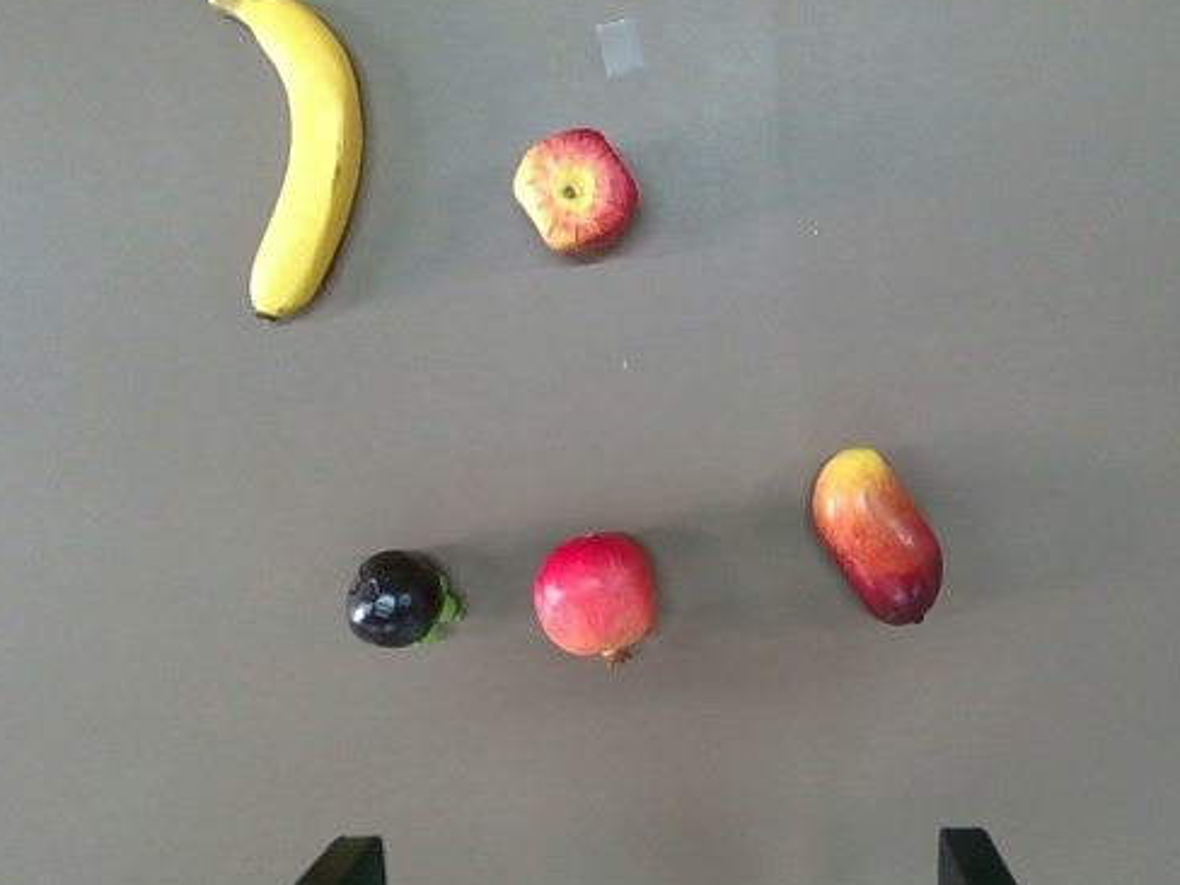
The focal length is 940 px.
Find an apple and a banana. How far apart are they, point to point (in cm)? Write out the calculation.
Apple: pixel (571, 184), depth ~ 53.3 cm
Banana: pixel (303, 233), depth ~ 55.8 cm
Offset across the image ~ 16.6 cm
Depth offset = 55.8 - 53.3 = 2.5 cm
Distance = sqrt(offset across the image**2 + depth offset**2) = sqrt(16.6**2 + 2.5**2) = 16.8 cm
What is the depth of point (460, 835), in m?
0.692
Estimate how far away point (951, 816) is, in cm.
69.5
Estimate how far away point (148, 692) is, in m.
0.659
